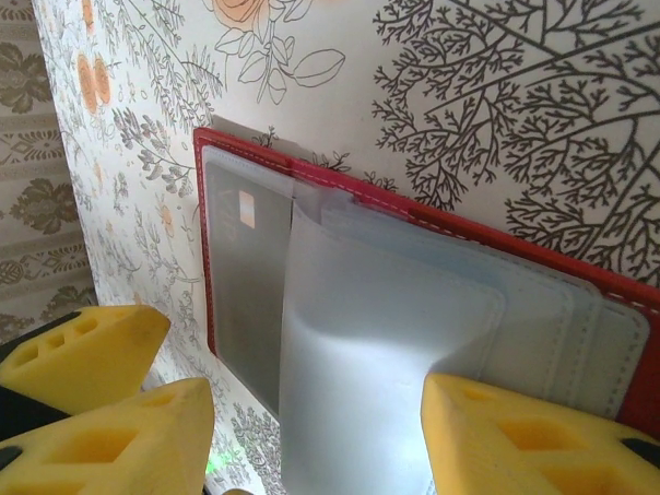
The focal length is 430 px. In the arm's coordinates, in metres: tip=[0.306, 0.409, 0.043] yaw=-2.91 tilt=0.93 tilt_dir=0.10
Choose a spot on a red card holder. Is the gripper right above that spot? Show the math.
Red card holder: pixel (639, 413)
Where the gripper would land: (367, 368)
Gap right in the image ≈ 0.049 m
Gap up in the image ≈ 0.014 m, after correcting for the viewing angle (in raw pixels, the point is below the landing spot)
Image right, in the arm's axes = (cos(yaw), sin(yaw)) = (cos(-2.91), sin(-2.91)) = (-0.973, -0.230)
Image up, in the arm's axes = (-sin(yaw), cos(yaw)) = (0.230, -0.973)
Move = gap right * image right + gap up * image up = 0.049 * (-0.973, -0.230) + 0.014 * (0.230, -0.973) = (-0.044, -0.025) m
New position = tip + move = (0.306, 0.409) + (-0.044, -0.025) = (0.262, 0.384) m
Length of the move = sqrt((-0.044)^2 + (-0.025)^2) = 0.051 m
Lined up (within 0.02 m)? 0.051 >= 0.02, so no
